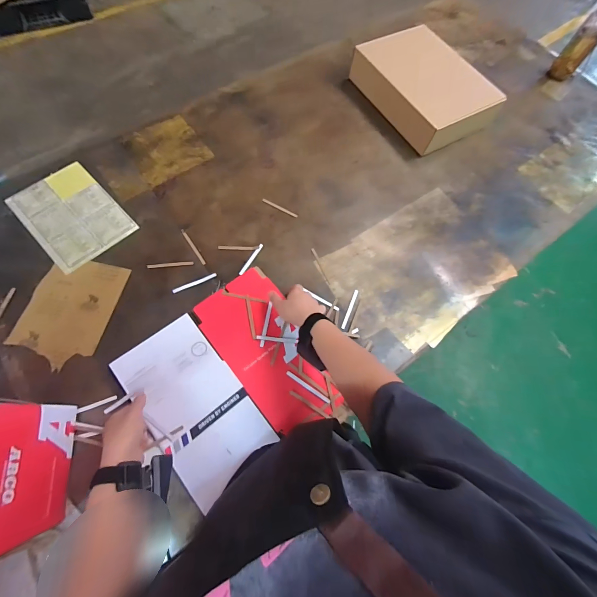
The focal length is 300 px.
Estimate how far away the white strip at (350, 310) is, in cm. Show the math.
Edges: (357, 290), (343, 331)
True span ≈ 9.5 cm
Span in pixels = sqrt((357 - 343)^2 + (331 - 290)^2) = 43 px
Depth = focal length * true span / span in pixels = 300 * 9.5 / 43 = 66.3 cm
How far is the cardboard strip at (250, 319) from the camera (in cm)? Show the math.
Edges: (248, 298), (253, 340)
True span ≈ 8.6 cm
Span in pixels = sqrt((253 - 248)^2 + (340 - 298)^2) = 42 px
Depth = focal length * true span / span in pixels = 300 * 8.6 / 42 = 61.4 cm
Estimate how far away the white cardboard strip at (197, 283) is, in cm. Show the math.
Edges: (172, 292), (217, 274)
True span ≈ 10.6 cm
Span in pixels = sqrt((217 - 172)^2 + (292 - 274)^2) = 48 px
Depth = focal length * true span / span in pixels = 300 * 10.6 / 48 = 66.2 cm
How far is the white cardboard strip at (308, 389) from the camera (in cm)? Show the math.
Edges: (286, 372), (330, 402)
True span ≈ 10.0 cm
Span in pixels = sqrt((330 - 286)^2 + (402 - 372)^2) = 53 px
Depth = focal length * true span / span in pixels = 300 * 10.0 / 53 = 56.6 cm
